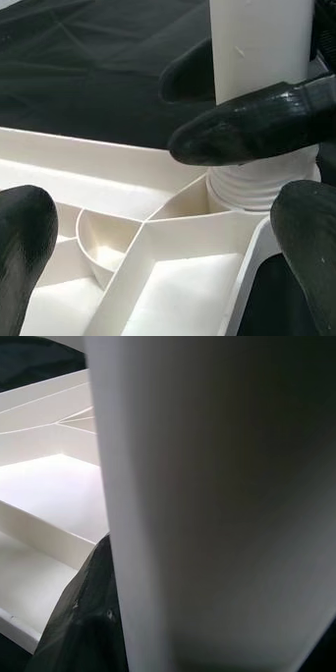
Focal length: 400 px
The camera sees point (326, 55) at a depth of 165 mm.
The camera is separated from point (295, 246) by 92 mm.
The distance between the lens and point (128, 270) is 184 mm.
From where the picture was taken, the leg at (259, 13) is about 147 mm away.
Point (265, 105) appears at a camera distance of 150 mm.
